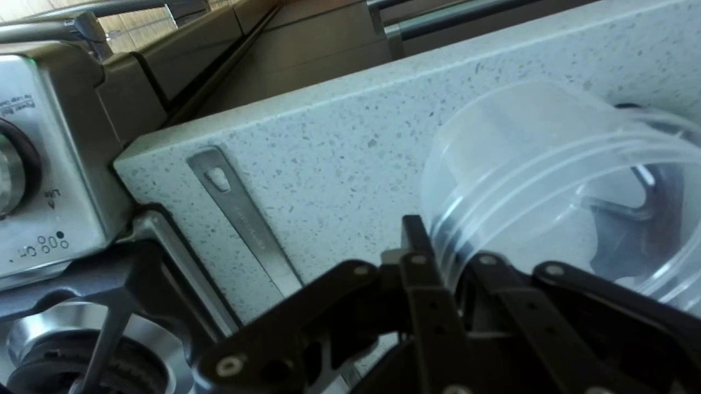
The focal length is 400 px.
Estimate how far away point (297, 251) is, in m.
0.267
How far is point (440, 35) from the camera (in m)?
0.266
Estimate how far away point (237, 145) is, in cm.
22.4
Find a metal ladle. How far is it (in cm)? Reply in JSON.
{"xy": [246, 224], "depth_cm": 25.0}
